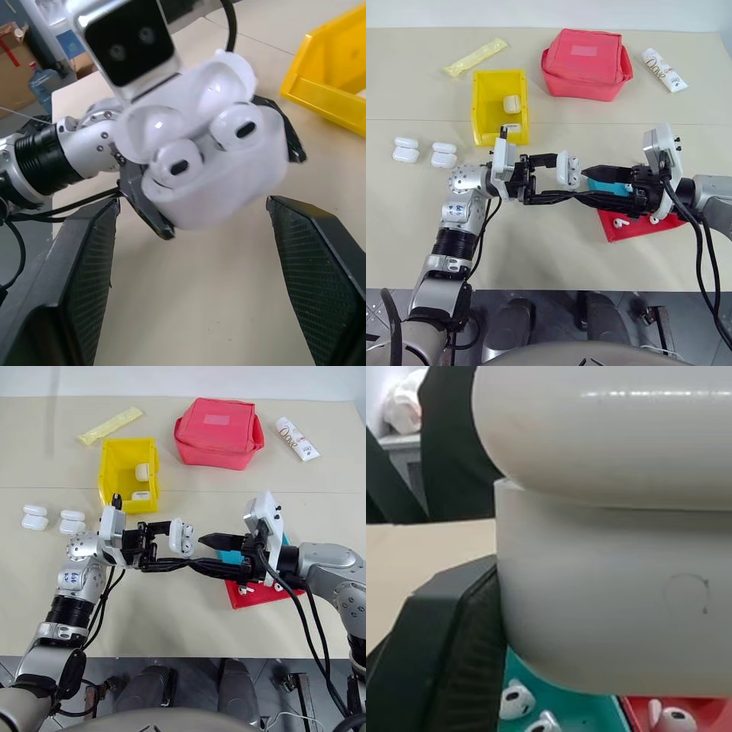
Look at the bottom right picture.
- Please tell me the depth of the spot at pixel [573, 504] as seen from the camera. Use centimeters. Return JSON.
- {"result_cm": 8.3}
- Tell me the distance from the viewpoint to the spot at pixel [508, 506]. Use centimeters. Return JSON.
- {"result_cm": 9.0}
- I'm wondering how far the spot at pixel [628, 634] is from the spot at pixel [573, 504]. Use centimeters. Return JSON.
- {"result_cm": 1.9}
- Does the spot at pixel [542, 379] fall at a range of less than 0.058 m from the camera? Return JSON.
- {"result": false}
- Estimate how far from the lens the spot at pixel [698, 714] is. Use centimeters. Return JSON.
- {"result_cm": 31.5}
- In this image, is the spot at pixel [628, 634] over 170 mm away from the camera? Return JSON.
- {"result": false}
